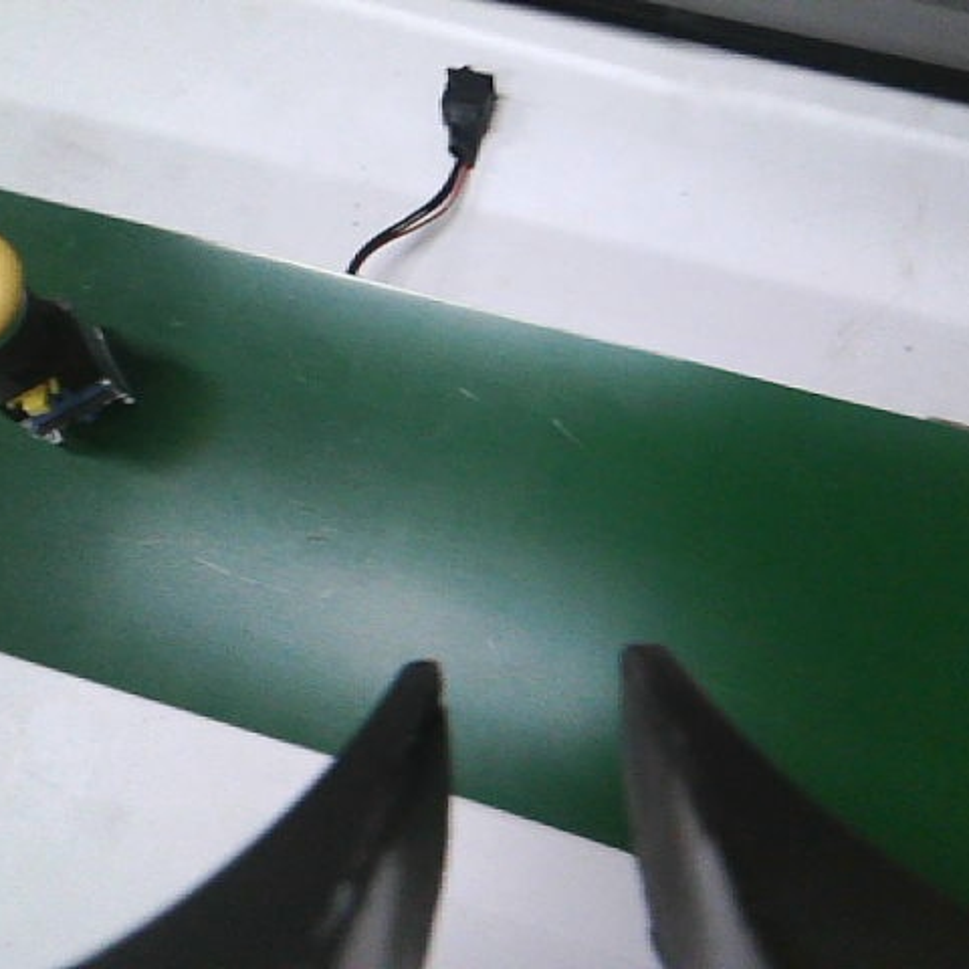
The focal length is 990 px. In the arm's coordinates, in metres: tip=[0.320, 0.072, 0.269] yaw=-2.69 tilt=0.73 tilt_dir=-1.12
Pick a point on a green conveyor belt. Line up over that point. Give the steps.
Green conveyor belt: pixel (358, 479)
Where the gripper would land: (550, 802)
Gap right in the picture ≈ -0.057 m
Gap up in the picture ≈ 0.095 m
Picture right, in the arm's axes = (cos(yaw), sin(yaw)) = (cos(-2.69), sin(-2.69)) = (-0.900, -0.436)
Picture up, in the arm's axes = (-sin(yaw), cos(yaw)) = (0.436, -0.900)
Move = gap right × picture right + gap up × picture up = -0.057 × (-0.900, -0.436) + 0.095 × (0.436, -0.900) = (0.093, -0.061) m
Target = tip + move = (0.320, 0.072) + (0.093, -0.061) = (0.413, 0.011) m
Distance to move = √(0.093² + (-0.061)²) = 0.111 m
Lined up already (within 0.02 m)? 0.111 ≥ 0.02, so no
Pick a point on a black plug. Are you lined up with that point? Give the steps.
Black plug: pixel (471, 89)
Where the gripper would land: (550, 802)
Gap right in the picture ≈ -0.025 m
Gap up in the picture ≈ 0.282 m
Picture right, in the arm's axes = (cos(yaw), sin(yaw)) = (cos(-2.69), sin(-2.69)) = (-0.900, -0.436)
Picture up, in the arm's axes = (-sin(yaw), cos(yaw)) = (0.436, -0.900)
Move = gap right × picture right + gap up × picture up = -0.025 × (-0.900, -0.436) + 0.282 × (0.436, -0.900) = (0.145, -0.243) m
Target = tip + move = (0.320, 0.072) + (0.145, -0.243) = (0.465, -0.171) m
Distance to move = √(0.145² + (-0.243)²) = 0.283 m
Lined up (within 0.02 m)? 0.283 ≥ 0.02, so no
